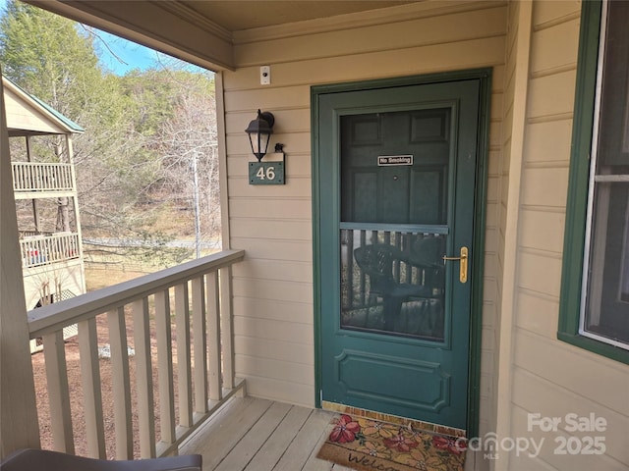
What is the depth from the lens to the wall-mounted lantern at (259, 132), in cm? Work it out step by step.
Opposite edges: (271, 113), (258, 160)
True size parallel to the image plane ≈ 31.0 cm
Apparent size = sqrt((271 - 258)^2 + (160 - 113)^2) = 49 px
Focal length ≈ 380 px
Distance from the camera = focal length * true size / apparent size = 380 * 31.0 / 49 = 240.4 cm
